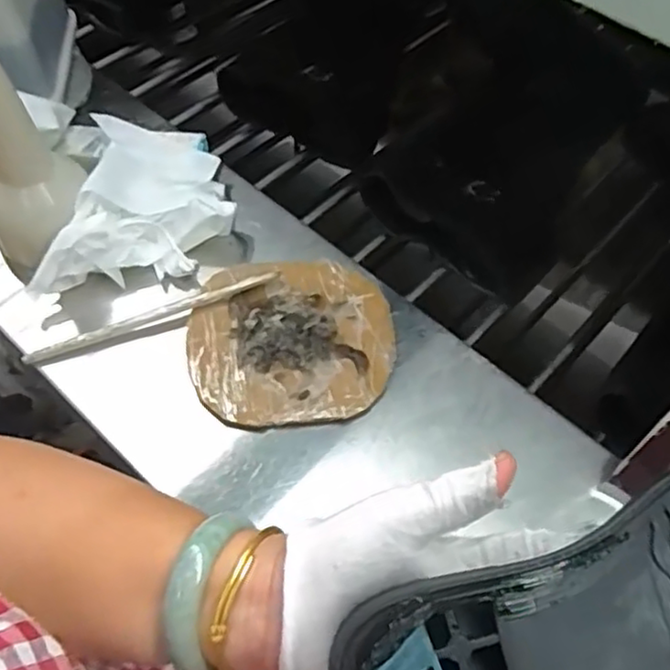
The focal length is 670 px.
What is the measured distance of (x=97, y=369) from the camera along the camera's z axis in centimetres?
91.2

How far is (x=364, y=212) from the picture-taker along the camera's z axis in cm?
92.2

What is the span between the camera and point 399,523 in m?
0.270

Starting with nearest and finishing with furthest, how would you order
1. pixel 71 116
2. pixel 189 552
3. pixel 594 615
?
1. pixel 594 615
2. pixel 189 552
3. pixel 71 116

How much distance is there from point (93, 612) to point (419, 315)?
333 mm

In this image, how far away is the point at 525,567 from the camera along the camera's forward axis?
26.1cm

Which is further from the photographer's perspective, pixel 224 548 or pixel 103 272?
pixel 103 272

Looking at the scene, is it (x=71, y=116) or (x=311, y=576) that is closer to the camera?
(x=311, y=576)

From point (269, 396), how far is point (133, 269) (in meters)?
0.161

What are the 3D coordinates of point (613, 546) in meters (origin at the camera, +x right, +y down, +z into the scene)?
(0.112, 0.085, 0.270)

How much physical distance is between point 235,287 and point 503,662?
1.141ft

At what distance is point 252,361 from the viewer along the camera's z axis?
19.53 inches

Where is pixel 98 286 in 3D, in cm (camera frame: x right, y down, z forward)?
(-19.1, -4.0, 54.5)

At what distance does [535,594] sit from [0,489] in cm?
24.5

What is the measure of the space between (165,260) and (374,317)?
0.570 ft

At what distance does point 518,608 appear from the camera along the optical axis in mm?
257

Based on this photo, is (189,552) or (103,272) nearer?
(189,552)

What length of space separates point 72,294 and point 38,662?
0.347 metres

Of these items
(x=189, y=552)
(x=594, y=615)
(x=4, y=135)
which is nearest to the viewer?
(x=594, y=615)

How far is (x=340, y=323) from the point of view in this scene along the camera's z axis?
0.522m

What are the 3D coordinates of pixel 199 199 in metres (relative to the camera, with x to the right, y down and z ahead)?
(-0.107, -0.107, 0.532)

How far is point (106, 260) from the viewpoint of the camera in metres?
0.525

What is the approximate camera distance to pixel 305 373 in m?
0.493
